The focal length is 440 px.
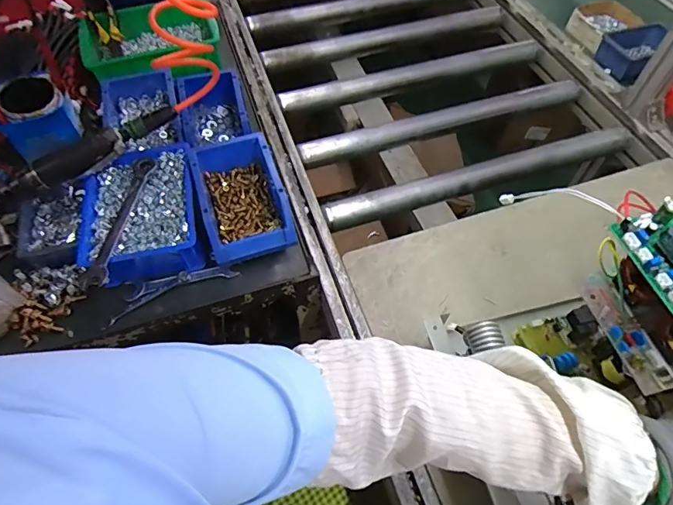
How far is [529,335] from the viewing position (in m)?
0.536

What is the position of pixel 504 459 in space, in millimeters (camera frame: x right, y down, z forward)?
(116, 143, 304)

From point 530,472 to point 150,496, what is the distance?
0.825 feet

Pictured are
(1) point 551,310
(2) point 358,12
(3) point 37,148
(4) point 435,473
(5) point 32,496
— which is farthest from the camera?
(2) point 358,12

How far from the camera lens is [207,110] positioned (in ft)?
2.458

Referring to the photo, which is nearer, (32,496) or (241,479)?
(32,496)

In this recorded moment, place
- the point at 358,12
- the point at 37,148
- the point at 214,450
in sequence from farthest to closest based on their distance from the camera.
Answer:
the point at 358,12
the point at 37,148
the point at 214,450

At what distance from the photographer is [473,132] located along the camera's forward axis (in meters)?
1.584

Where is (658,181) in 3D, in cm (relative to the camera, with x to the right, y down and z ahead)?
(50.0, -11.0, 68.4)

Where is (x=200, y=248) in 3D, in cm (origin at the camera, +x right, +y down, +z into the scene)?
(-17.9, -0.5, 58.4)

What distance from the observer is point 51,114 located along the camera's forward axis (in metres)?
0.620

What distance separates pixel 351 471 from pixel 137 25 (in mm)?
859

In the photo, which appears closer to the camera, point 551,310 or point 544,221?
point 551,310

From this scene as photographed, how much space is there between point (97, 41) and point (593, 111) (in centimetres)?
93.2

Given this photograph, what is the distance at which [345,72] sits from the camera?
1.109 meters

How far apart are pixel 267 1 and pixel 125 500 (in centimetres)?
112.5

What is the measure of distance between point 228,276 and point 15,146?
1.226 feet

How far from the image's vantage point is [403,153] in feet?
3.468

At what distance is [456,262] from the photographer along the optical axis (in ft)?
2.065

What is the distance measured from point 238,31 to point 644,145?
80.3cm

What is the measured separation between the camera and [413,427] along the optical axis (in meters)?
0.294

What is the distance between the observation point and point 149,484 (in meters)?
0.185
